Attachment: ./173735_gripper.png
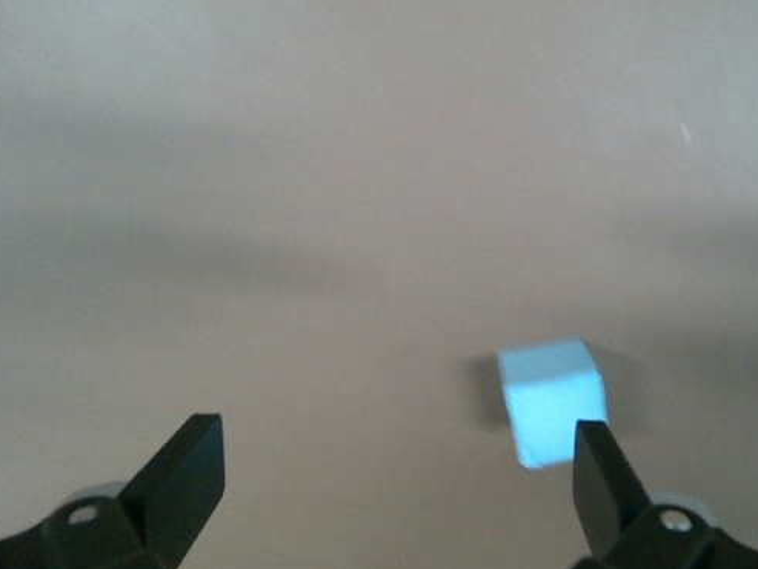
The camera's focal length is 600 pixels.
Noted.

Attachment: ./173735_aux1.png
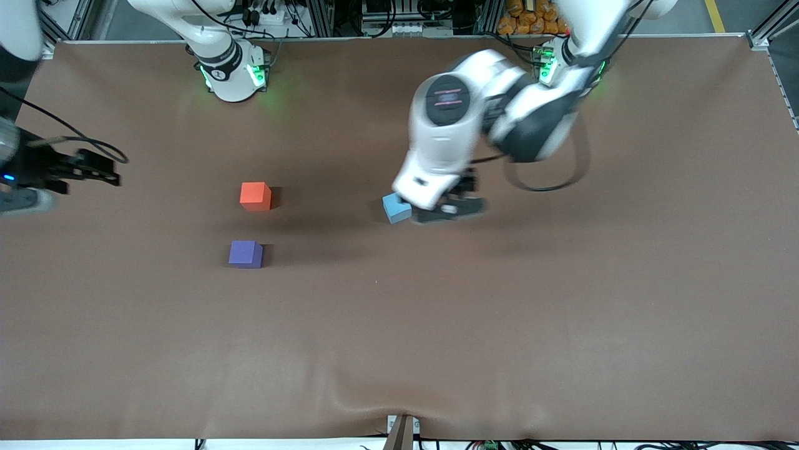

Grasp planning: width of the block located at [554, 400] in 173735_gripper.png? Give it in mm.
63 mm
